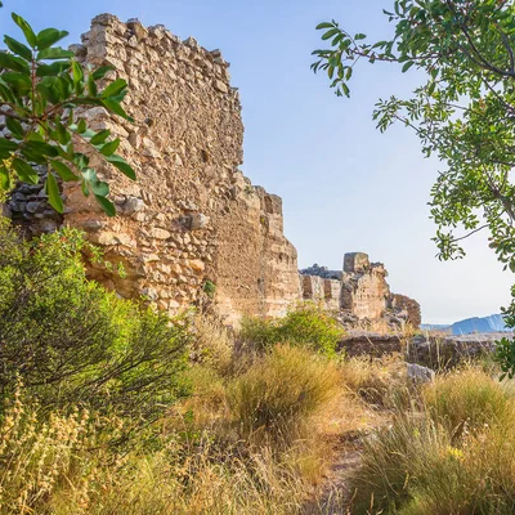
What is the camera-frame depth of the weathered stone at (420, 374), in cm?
595.7
